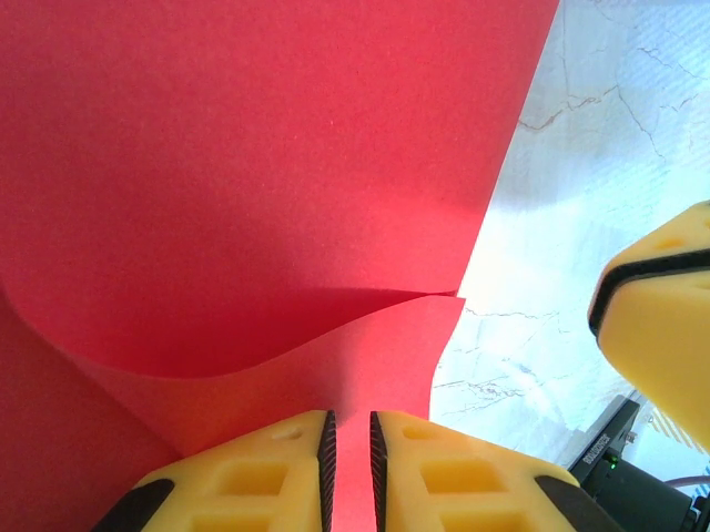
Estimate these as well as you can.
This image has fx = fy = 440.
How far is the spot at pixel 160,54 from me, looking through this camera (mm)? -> 50
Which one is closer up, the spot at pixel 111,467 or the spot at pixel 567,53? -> spot at pixel 111,467
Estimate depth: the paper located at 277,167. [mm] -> 65
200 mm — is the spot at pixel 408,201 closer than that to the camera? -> yes
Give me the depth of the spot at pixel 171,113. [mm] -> 53
